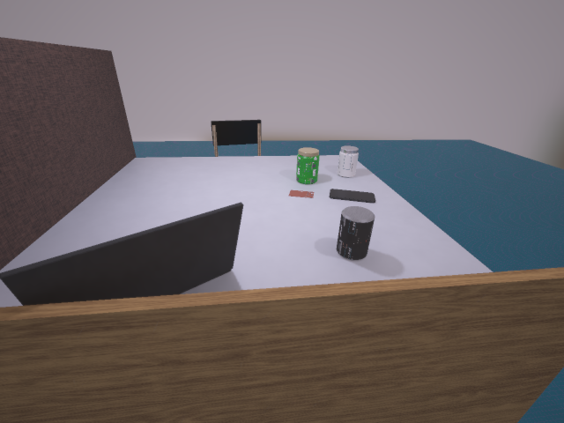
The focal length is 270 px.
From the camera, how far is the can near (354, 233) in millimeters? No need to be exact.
About 598 mm
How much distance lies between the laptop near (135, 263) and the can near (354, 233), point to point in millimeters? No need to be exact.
About 427 mm
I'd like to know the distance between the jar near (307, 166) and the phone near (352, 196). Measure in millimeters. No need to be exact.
About 198 mm
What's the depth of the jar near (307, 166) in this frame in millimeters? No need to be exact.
About 1006 mm
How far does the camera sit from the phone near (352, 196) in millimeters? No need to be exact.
About 941 mm
